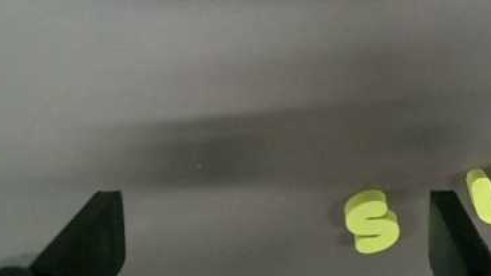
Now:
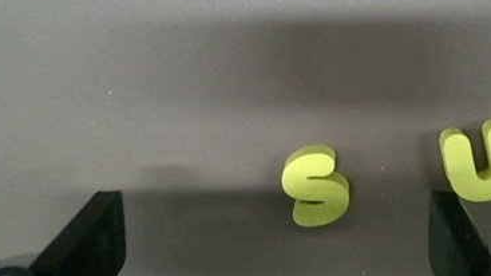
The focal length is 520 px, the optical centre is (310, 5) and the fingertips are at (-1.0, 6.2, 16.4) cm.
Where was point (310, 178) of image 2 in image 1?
[369, 218]
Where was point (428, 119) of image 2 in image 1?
[456, 160]
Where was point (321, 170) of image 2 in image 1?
[377, 212]
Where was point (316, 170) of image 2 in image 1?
[373, 213]
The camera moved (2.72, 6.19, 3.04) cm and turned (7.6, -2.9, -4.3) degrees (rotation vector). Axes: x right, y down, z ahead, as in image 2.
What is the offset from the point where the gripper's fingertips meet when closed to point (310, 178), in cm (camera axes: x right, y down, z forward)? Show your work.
Match in image 1: (369, 218)
Lens distortion: small
Without the rotation = (369, 218) rotated by (-7.6, 2.9, 4.3) degrees = (381, 311)
Parallax in y = 311 - 178 = 133 px
Pixels from centre = 311 - 5 = 306 px
Depth = (focal length × move down - pixels from centre × move ahead) / parallax = (520 × 6.19 - 306 × 3.04) / 133 = (3218.8 - 930.24) / 133 = 2288.56 / 133 = 17.2 cm
Right of the camera = (x - centre x) × depth / focal length = (310 - 310) × 17.2 / 520 = 0.0 cm
Down from the camera = (y - centre y) × depth / focal length = (178 - 5) × 17.2 / 520 = 5.7 cm
From the fingertips = (right, down, depth) - fingertips = (0.0, 5.7, 17.2) - (-1.0, 6.2, 16.4) = (1.0, -0.5, 0.8) cm
Between the fingers? maybe
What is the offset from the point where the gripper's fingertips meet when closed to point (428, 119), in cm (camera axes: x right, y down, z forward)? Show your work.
Match in image 1: (456, 160)
Lens distortion: small
Without the rotation = (456, 160) rotated by (-7.6, 2.9, 4.3) degrees = (478, 254)
Parallax in y = 254 - 119 = 135 px
Pixels from centre = 254 - 5 = 249 px
Depth = (focal length × move down - pixels from centre × move ahead) / parallax = (520 × 6.19 - 249 × 3.04) / 135 = (3218.8 - 756.96) / 135 = 2461.84 / 135 = 18.2 cm
Right of the camera = (x - centre x) × depth / focal length = (428 - 310) × 18.2 / 520 = 4.1 cm
Down from the camera = (y - centre y) × depth / focal length = (119 - 5) × 18.2 / 520 = 4.0 cm
From the fingertips = (right, down, depth) - fingertips = (4.1, 4.0, 18.2) - (-1.0, 6.2, 16.4) = (5.1, -2.2, 1.8) cm
Between the fingers? no
